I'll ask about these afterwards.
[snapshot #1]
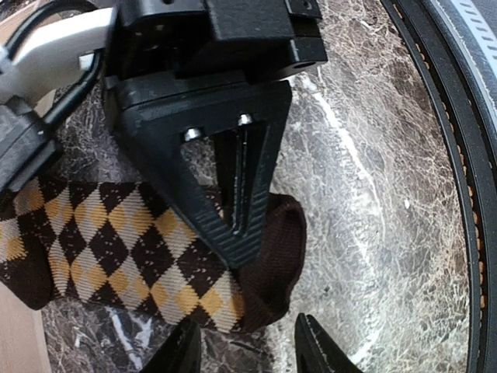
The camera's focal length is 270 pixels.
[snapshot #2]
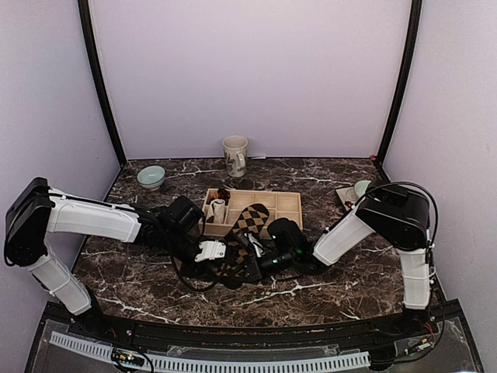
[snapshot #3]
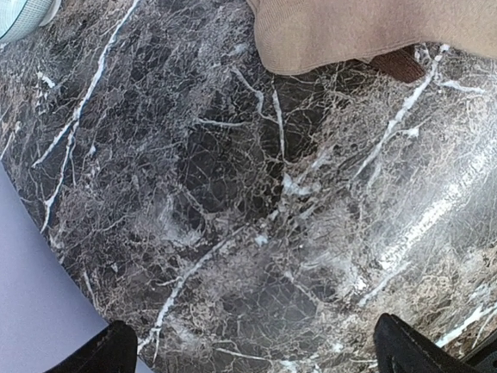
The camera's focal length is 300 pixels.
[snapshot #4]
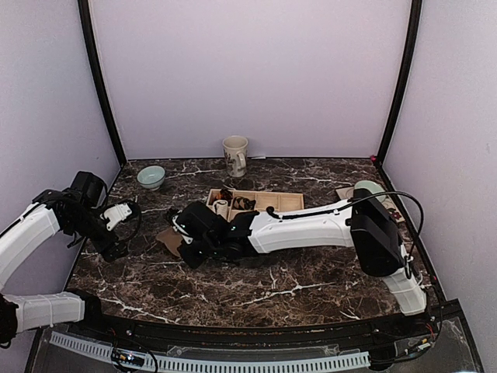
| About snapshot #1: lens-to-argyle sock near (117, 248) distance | 0.136 m |
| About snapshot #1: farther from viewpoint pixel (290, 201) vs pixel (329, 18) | Pixel (329, 18) |
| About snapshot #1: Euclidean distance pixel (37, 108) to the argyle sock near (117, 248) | 0.127 m |
